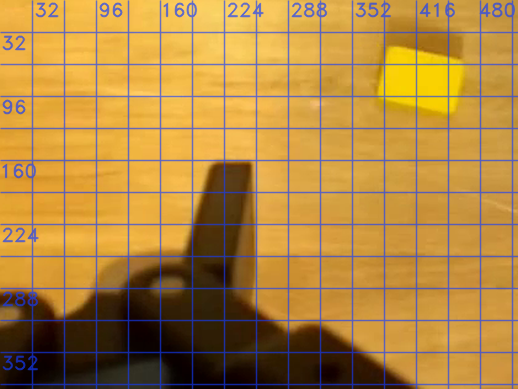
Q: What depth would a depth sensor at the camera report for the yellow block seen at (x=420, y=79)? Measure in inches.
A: 12.1 inches
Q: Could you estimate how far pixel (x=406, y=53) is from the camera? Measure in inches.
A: 12.0 inches
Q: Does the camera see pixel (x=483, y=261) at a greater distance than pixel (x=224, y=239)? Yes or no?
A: Yes
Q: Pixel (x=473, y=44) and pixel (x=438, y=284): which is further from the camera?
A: Pixel (x=438, y=284)
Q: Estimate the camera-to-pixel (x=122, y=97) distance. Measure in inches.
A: 13.9 inches
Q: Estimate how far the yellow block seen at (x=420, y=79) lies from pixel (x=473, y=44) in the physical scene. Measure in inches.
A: 1.1 inches
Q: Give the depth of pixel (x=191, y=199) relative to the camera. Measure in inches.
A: 14.6 inches
